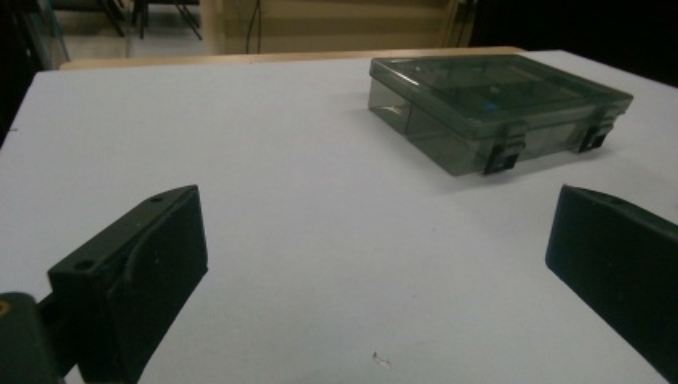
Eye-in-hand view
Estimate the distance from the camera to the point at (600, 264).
0.08 metres.
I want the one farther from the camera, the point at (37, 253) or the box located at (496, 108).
The box located at (496, 108).
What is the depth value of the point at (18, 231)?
0.17 metres.
